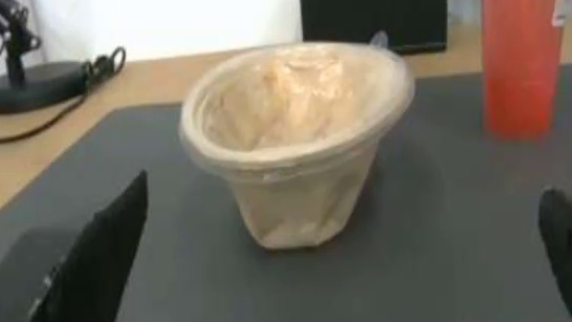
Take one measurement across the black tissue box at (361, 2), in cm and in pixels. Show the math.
Real size: about 19.7 cm
Opposite edges: (301, 2), (446, 2)
Size in the image = 446 - 301 = 145 px
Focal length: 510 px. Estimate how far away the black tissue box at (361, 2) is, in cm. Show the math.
Depth = focal length * real size / size in the image = 510 * 19.7 / 145 = 69.3 cm
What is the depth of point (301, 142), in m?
0.412
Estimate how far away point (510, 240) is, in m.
0.312
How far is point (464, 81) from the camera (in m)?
0.574
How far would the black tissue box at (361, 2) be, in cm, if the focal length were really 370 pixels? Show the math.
Depth = focal length * real size / size in the image = 370 * 19.7 / 145 = 50.3 cm
